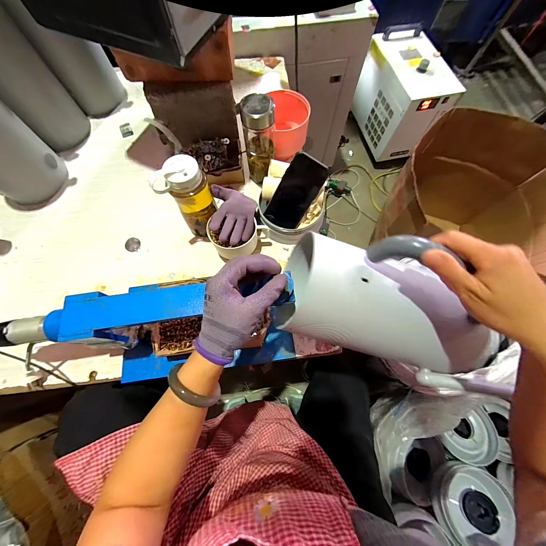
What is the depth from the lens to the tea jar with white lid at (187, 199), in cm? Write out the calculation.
Edge pixels: (152, 176), (207, 235)
Actual size across the line of sight ~ 17.6 cm
Size in pixels = sqrt((207 - 152)**2 + (235 - 176)**2) = 81 px
Focal length ~ 240 px
Distance = focal length * actual size / size in pixels = 240 * 17.6 / 81 = 52.1 cm
